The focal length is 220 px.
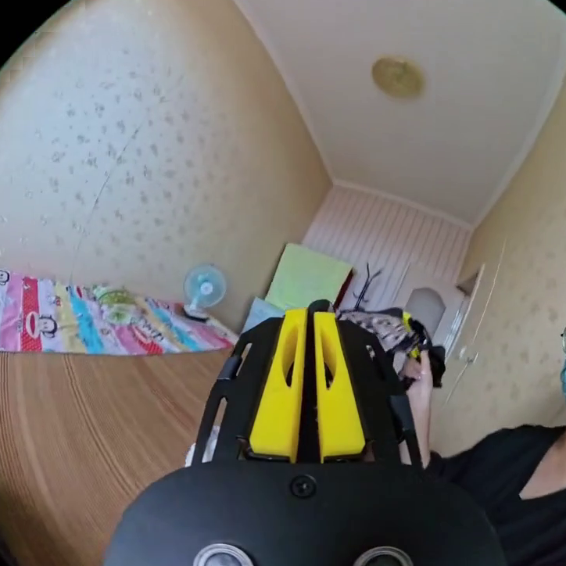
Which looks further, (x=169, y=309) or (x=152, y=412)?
(x=169, y=309)

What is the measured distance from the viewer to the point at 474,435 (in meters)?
0.55

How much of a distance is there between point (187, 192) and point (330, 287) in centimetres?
182.9

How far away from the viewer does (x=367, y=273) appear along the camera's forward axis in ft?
8.87

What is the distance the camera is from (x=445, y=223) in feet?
8.18

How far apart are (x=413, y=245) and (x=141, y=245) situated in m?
3.00

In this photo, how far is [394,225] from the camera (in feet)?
9.19

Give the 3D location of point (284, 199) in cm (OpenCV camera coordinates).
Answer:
(0.4, -104.9, 272.2)

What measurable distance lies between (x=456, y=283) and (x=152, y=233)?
3199 millimetres

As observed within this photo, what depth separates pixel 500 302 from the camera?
0.89m

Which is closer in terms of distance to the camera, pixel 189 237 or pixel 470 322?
pixel 470 322

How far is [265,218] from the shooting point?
256.1 cm

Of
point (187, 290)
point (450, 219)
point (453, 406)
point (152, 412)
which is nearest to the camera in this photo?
point (152, 412)

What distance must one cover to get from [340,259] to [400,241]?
34.32 inches

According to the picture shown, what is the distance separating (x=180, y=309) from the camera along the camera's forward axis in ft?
6.20

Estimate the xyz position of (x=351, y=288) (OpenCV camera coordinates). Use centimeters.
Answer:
(87.0, 5.5, 274.5)

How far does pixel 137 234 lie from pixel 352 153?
2.65m

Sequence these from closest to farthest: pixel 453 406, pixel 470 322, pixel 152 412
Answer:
pixel 152 412
pixel 453 406
pixel 470 322

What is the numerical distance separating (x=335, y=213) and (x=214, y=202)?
192.7 centimetres

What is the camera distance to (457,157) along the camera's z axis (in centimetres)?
160.5

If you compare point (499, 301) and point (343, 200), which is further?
point (343, 200)

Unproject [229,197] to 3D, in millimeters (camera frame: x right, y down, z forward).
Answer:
(-530, -832, 2076)

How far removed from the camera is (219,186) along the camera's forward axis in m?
1.95
